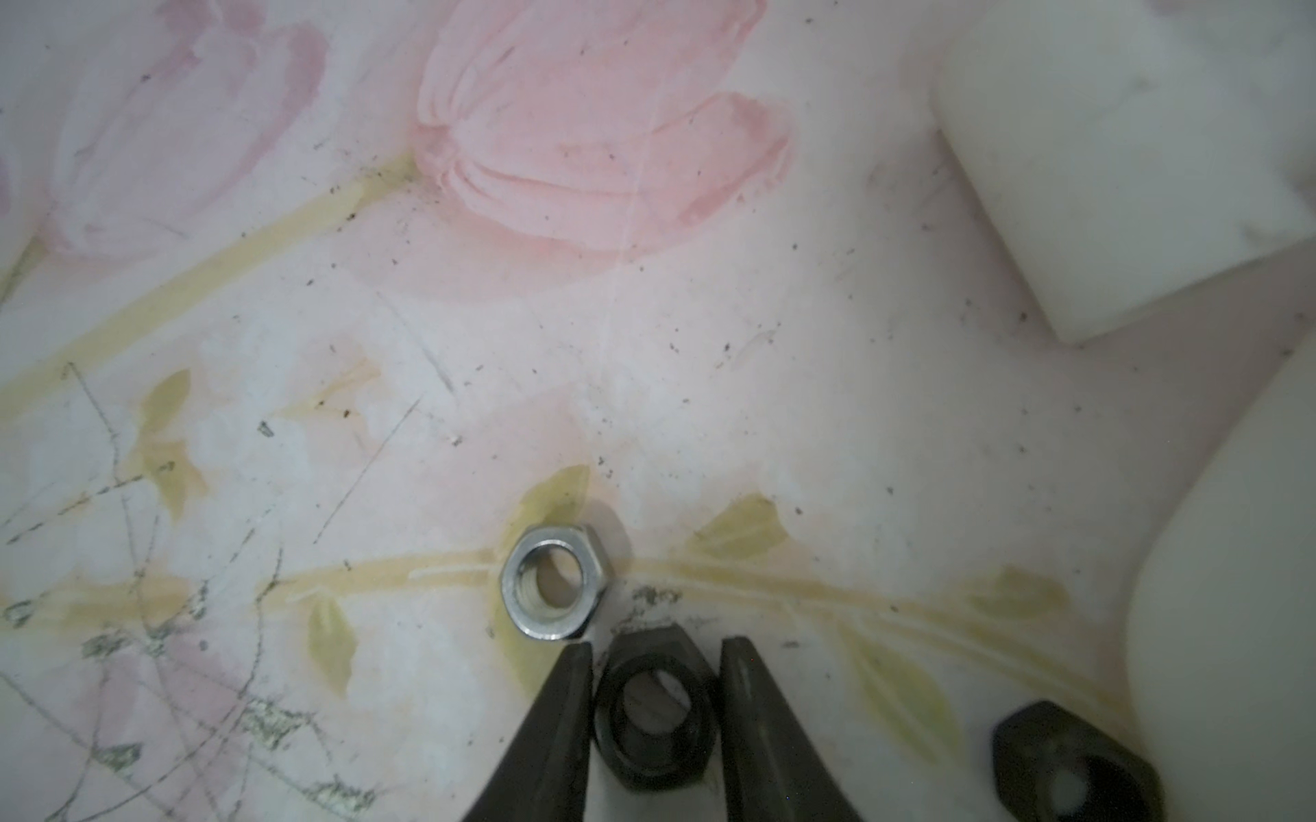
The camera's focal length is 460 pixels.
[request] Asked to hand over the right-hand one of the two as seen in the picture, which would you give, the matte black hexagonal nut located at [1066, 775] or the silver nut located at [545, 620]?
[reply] The matte black hexagonal nut
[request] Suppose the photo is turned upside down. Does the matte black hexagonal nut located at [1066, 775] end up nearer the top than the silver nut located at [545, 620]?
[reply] Yes
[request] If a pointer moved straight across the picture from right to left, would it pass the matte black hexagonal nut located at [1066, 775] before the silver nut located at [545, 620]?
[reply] Yes
